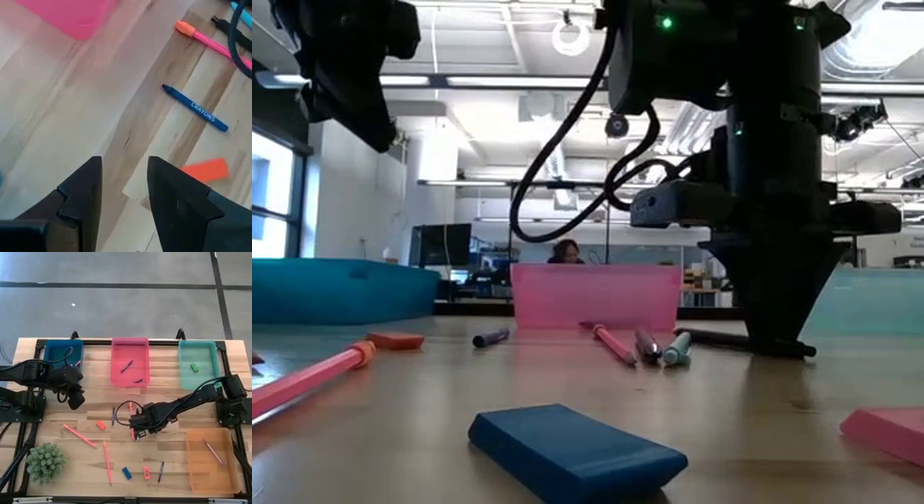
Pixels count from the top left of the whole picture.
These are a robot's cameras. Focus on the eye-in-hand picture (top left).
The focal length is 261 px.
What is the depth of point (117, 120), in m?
0.286
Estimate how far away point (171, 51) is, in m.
0.307
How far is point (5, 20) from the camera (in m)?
0.289
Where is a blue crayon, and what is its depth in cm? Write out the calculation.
Location: (194, 108)
Endpoints: (162, 85), (227, 130)
Apparent size = √((227 - 162)² + (130 - 85)²) = 79 px
Physical size ≈ 9.0 cm
Distance from the camera = focal length · physical size / apparent size = 261 · 9.0 / 79 = 29.7 cm
